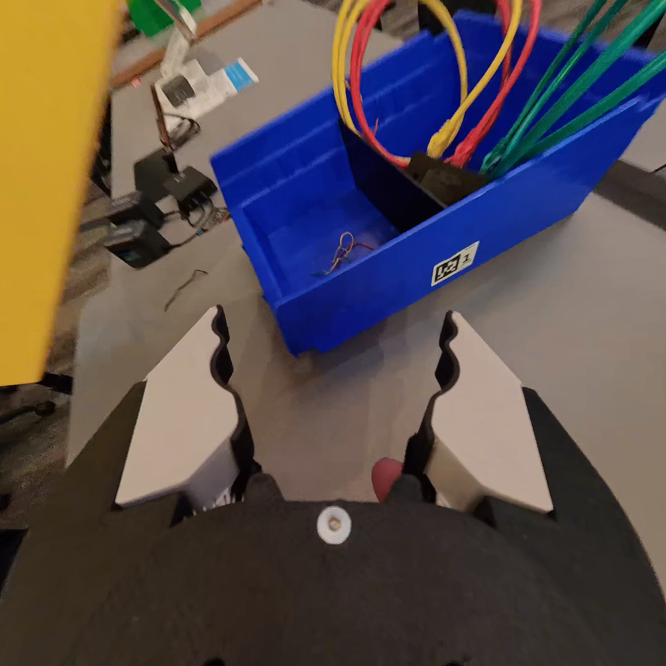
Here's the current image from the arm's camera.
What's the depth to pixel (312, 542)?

4.7 centimeters

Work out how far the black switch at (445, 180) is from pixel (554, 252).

11.3 centimeters

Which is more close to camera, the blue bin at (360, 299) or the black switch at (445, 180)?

the blue bin

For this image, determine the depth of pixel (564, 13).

166.8 centimeters

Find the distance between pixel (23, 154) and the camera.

11.2 centimeters

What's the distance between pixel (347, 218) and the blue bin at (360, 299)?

17.0 centimeters

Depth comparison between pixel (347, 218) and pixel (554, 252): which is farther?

pixel (347, 218)

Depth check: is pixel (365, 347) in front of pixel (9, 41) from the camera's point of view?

no

